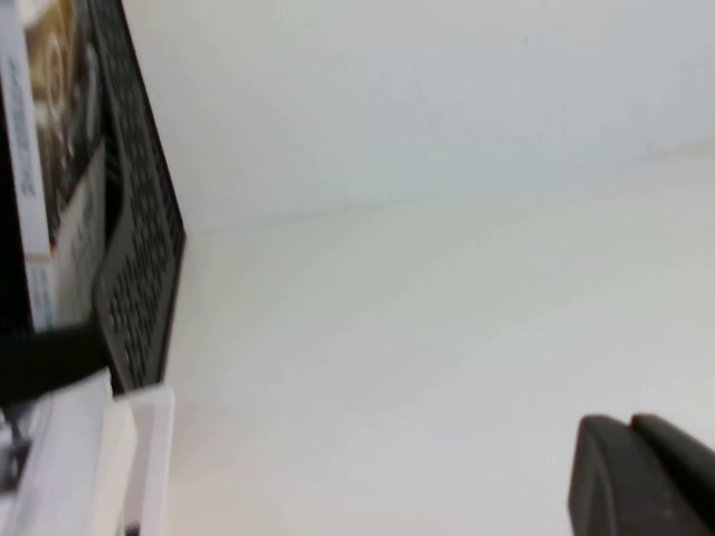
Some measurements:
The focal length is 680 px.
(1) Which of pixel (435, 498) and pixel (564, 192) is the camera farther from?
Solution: pixel (564, 192)
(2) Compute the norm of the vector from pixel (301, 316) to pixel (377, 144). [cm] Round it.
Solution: around 19 cm
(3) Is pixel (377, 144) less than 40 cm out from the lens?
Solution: no
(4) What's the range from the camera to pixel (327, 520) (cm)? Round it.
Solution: around 34 cm
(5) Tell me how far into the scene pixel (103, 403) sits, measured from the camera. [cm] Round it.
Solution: around 31 cm
